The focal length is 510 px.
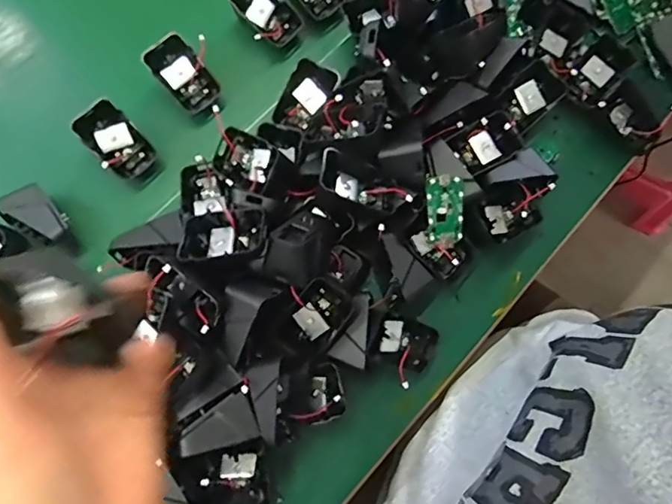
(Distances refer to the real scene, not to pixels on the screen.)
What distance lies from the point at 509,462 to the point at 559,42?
0.406 metres

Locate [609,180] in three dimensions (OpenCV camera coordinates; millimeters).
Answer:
(273, -72, 490)

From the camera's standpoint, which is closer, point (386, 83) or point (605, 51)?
point (386, 83)

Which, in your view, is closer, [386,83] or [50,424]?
[50,424]

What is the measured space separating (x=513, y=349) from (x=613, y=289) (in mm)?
895

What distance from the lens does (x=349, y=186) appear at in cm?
42.4

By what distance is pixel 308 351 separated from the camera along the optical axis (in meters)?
0.421

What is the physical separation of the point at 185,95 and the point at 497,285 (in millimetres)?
350

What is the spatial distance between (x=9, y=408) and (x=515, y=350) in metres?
0.399

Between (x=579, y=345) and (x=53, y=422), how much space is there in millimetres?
281

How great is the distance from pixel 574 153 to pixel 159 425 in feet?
1.465

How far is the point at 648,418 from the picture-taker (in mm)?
234

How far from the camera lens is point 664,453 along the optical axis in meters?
0.216

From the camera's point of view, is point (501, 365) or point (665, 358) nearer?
point (665, 358)

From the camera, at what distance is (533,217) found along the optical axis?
1.523ft

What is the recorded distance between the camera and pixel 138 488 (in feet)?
0.779

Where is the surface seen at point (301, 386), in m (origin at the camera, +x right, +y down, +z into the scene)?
(-0.028, 0.111, 0.421)

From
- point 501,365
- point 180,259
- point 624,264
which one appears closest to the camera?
point 180,259

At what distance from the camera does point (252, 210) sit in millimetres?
412

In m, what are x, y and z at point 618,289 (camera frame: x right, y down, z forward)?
(0.695, 0.094, 1.210)

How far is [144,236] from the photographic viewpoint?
43.0cm

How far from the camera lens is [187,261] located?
15.69 inches

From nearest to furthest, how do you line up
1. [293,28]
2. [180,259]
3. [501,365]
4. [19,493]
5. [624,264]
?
[19,493], [180,259], [501,365], [293,28], [624,264]
